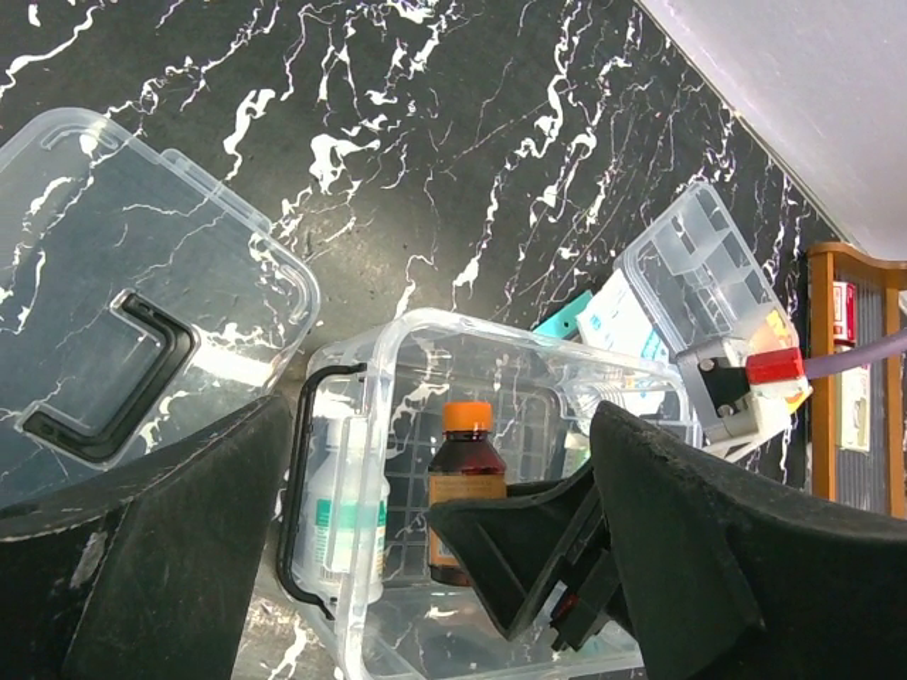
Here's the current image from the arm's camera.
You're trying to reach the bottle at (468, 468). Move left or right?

right

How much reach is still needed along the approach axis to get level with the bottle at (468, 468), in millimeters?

around 62 mm

